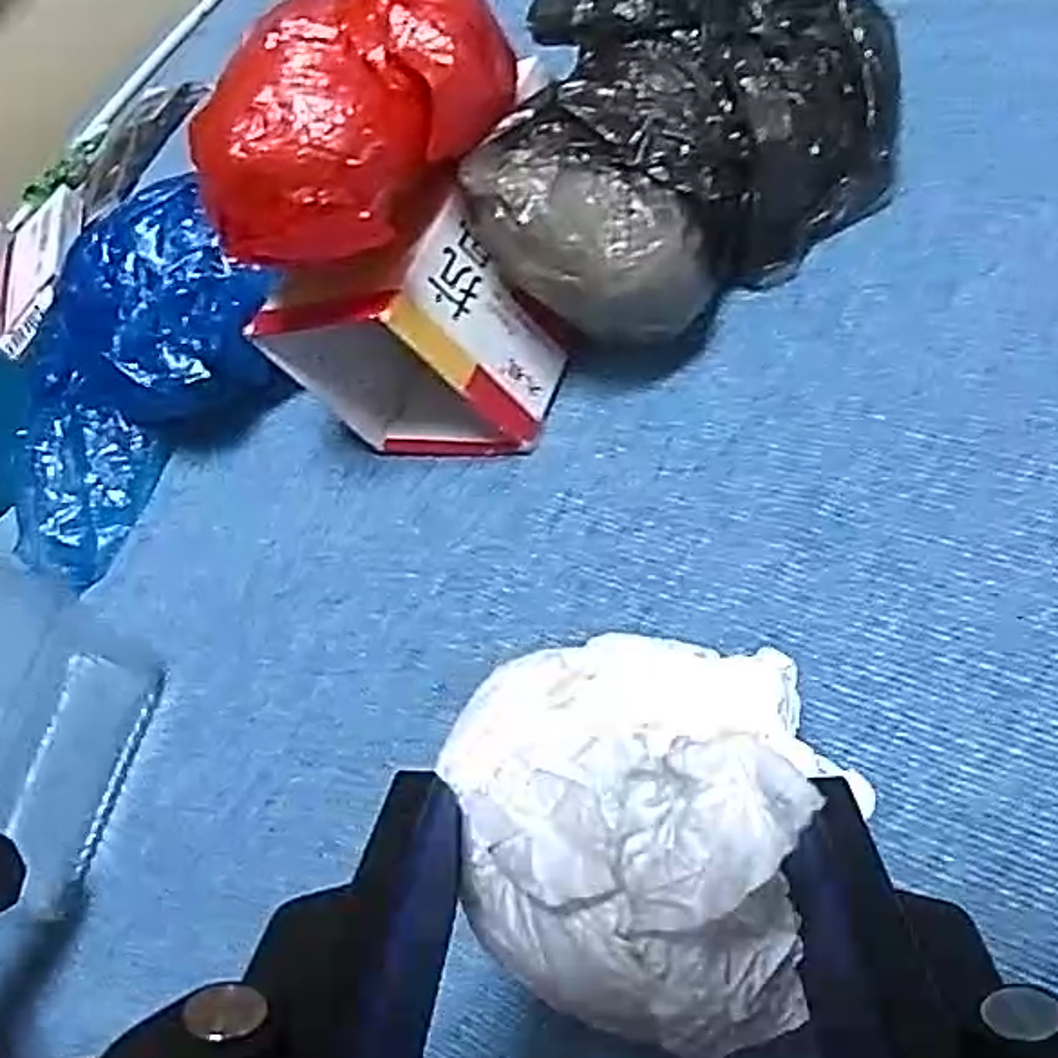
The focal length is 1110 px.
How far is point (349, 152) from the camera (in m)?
0.191
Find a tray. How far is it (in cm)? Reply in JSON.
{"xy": [76, 755], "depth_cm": 23.3}
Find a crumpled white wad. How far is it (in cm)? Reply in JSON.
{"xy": [646, 863], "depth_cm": 11.0}
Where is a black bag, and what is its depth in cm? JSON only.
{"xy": [736, 49], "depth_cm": 22.0}
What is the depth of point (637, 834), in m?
0.111
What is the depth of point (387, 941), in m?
0.087
